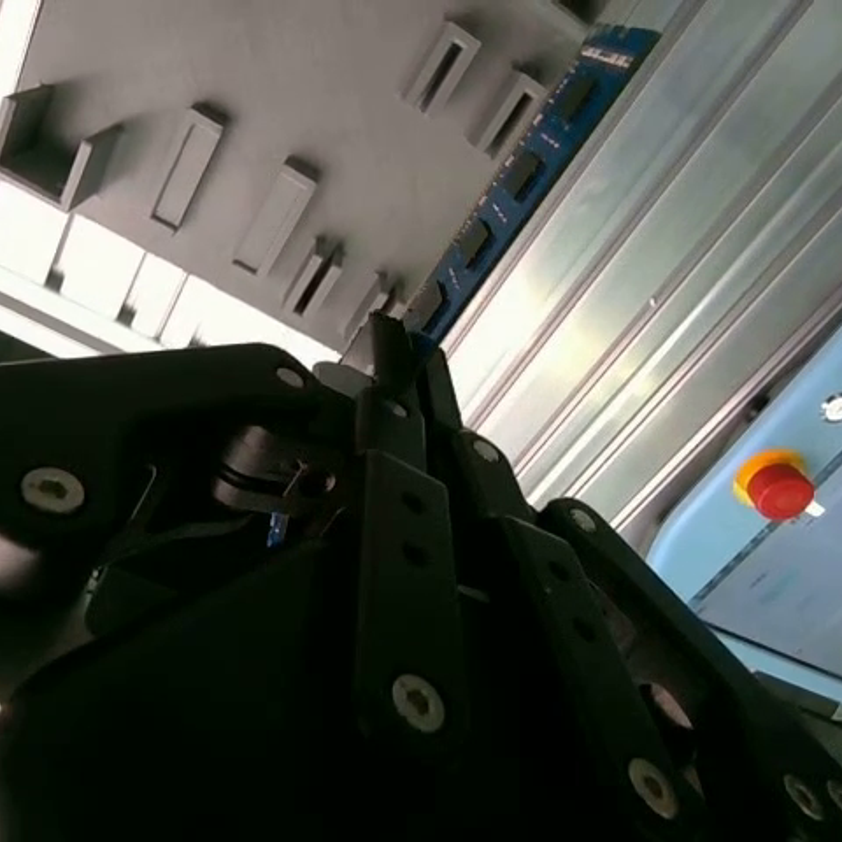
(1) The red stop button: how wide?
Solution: Probably around 3.0 centimetres.
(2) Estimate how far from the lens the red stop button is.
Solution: Maybe 35.2 centimetres.
